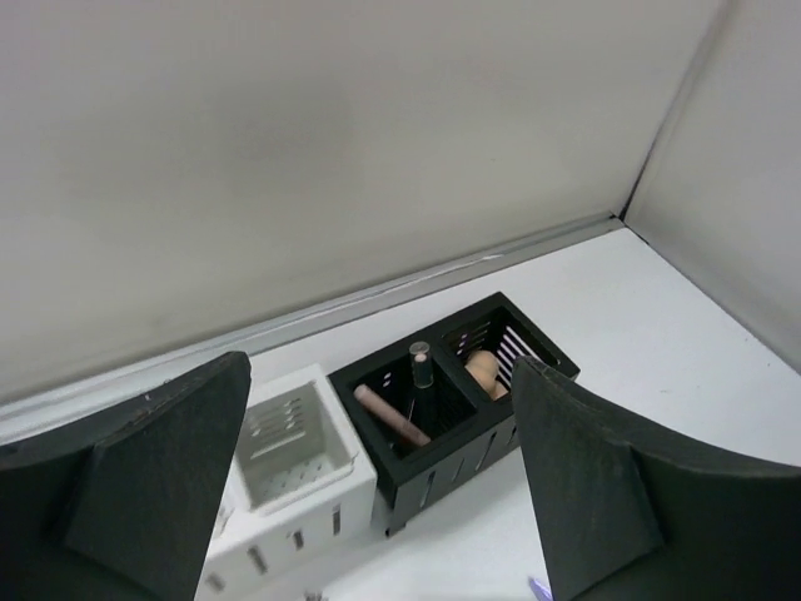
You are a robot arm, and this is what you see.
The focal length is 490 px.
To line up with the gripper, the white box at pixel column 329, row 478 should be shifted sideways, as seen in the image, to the right.
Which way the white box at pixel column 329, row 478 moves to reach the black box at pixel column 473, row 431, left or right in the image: right.
